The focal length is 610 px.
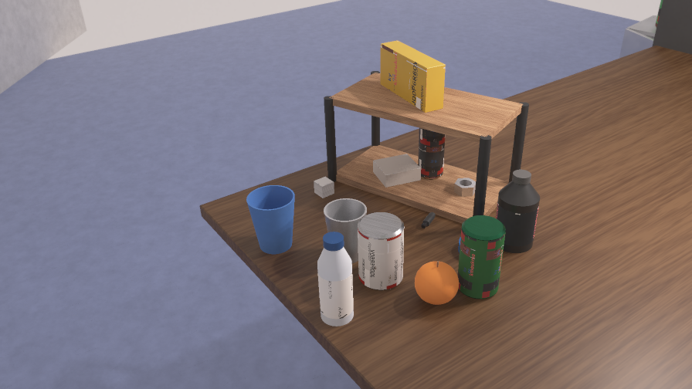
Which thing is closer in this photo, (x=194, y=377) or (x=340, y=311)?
(x=340, y=311)

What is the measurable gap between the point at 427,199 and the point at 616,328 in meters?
0.428

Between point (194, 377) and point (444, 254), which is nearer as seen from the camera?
point (444, 254)

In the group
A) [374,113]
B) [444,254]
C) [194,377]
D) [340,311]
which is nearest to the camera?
[340,311]

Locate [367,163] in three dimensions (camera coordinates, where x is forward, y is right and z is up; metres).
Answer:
(1.339, 0.047, 0.069)

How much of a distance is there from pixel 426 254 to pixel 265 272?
28.4 centimetres

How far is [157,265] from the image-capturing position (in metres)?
2.489

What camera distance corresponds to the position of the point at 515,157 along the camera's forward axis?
120.5 cm

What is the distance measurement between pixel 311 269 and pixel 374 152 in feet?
1.387

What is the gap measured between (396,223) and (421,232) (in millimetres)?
179

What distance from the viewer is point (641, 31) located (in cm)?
243.6

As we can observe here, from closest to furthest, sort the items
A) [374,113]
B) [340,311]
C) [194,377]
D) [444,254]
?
[340,311] → [444,254] → [374,113] → [194,377]

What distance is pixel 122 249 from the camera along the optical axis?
2.594 metres

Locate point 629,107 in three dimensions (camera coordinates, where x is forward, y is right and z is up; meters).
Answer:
(1.585, 0.737, 0.226)

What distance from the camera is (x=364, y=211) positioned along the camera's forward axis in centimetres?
103.8

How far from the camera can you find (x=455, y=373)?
84.1 centimetres

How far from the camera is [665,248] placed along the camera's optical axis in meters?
1.068

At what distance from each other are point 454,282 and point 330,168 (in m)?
0.446

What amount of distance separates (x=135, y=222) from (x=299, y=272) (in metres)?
1.940

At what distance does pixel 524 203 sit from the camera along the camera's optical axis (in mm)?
1018

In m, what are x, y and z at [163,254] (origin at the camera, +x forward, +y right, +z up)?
(2.556, -0.768, -0.252)

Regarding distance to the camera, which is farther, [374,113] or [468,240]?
[374,113]

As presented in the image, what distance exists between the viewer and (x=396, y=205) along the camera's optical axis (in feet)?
3.981
